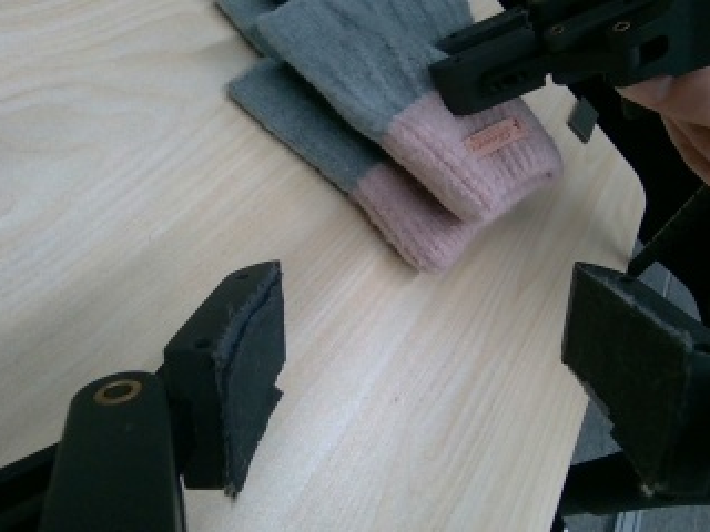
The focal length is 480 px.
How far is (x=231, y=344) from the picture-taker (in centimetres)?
7.5

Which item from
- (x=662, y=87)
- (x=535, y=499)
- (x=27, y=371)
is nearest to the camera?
(x=27, y=371)

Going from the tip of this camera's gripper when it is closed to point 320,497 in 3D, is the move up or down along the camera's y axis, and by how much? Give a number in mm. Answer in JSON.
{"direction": "down", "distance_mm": 70}

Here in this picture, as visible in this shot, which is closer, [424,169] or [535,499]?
[424,169]

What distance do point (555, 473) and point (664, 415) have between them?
0.560ft

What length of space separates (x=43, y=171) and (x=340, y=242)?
10.4 cm

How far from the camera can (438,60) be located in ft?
0.629

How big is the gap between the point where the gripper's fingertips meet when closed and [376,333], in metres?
0.084

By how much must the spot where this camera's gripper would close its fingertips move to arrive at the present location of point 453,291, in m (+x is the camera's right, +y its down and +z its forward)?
(0.030, 0.004, 0.111)

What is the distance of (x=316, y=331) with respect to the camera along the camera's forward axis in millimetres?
181

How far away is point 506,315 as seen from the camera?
23.5cm

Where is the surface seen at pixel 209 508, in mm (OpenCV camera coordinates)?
(-42, 71, 144)

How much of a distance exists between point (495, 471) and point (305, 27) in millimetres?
196

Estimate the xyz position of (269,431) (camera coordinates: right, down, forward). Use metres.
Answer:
(-0.028, 0.054, 0.160)

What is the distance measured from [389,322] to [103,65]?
14.3 cm

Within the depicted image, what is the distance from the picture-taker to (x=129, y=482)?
53 mm

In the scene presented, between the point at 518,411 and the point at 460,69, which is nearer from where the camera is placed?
the point at 460,69

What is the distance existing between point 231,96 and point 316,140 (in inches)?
1.49

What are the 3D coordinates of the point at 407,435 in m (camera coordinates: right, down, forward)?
(0.020, 0.065, 0.184)

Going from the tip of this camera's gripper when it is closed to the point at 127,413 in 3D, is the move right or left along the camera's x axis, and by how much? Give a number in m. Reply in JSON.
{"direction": "left", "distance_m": 0.046}

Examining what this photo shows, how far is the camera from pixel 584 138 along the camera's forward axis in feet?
1.109

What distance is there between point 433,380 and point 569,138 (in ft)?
0.731

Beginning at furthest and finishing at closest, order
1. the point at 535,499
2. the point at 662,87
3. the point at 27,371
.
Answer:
1. the point at 535,499
2. the point at 662,87
3. the point at 27,371

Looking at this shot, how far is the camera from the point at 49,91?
0.538 ft

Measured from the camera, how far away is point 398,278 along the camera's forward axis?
209 mm

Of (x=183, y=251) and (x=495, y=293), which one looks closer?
(x=183, y=251)

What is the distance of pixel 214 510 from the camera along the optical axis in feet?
0.471
